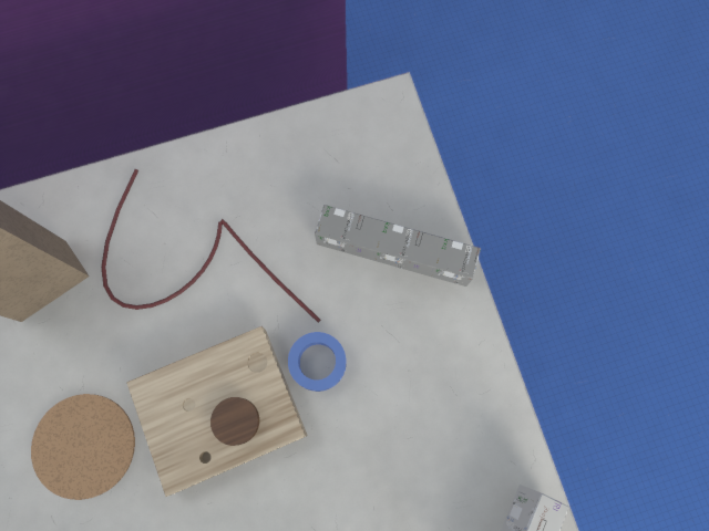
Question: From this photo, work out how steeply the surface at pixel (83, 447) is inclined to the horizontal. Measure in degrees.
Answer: 0

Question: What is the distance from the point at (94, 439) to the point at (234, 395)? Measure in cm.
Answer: 12.8

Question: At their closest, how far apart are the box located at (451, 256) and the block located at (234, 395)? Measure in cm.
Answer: 9.0

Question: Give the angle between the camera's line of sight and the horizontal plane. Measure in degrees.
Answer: 77

